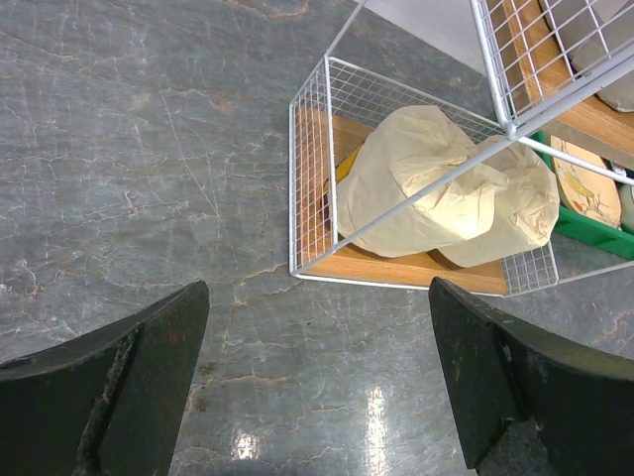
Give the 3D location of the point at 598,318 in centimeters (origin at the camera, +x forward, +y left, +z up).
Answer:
(60.0, -43.3, -12.5)

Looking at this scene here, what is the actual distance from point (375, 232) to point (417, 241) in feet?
0.12

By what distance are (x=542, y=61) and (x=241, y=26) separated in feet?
1.17

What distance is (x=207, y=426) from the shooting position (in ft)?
0.95

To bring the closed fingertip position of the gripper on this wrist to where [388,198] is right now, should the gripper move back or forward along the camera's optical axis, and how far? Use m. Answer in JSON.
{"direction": "forward", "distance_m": 0.160}

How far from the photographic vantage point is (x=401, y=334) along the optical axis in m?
0.41

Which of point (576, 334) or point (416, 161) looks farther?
point (576, 334)

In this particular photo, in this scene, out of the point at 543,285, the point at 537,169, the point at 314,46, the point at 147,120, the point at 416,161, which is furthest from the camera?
the point at 543,285

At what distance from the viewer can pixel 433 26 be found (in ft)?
2.03

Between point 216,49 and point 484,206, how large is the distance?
31.6 centimetres

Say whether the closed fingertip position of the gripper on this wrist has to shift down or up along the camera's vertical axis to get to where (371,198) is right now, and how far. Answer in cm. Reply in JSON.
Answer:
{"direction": "up", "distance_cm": 5.3}

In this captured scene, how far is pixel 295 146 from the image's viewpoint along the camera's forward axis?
0.41 meters

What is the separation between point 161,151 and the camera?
34.4cm

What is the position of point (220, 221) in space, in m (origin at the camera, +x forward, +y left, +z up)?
(0.350, 0.092, 0.016)

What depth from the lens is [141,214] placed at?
318 mm

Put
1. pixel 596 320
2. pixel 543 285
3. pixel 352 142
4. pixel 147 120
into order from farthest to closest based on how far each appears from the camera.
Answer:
pixel 596 320 > pixel 543 285 > pixel 352 142 > pixel 147 120

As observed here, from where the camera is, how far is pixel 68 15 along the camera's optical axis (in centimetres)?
34.3

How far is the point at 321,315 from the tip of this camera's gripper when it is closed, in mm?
225

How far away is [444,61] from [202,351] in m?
0.57

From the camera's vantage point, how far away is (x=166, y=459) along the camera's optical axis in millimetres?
114

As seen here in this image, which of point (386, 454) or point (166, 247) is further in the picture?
point (386, 454)

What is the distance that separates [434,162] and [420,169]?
0.048 ft

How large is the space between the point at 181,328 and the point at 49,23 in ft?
1.16

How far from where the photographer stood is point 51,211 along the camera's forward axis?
11.30 inches

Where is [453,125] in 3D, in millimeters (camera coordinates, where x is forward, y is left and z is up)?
(343, -116, 101)

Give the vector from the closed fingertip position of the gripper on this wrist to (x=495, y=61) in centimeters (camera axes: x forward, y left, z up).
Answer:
(3.2, -8.4, 10.3)

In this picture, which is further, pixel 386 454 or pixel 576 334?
pixel 576 334
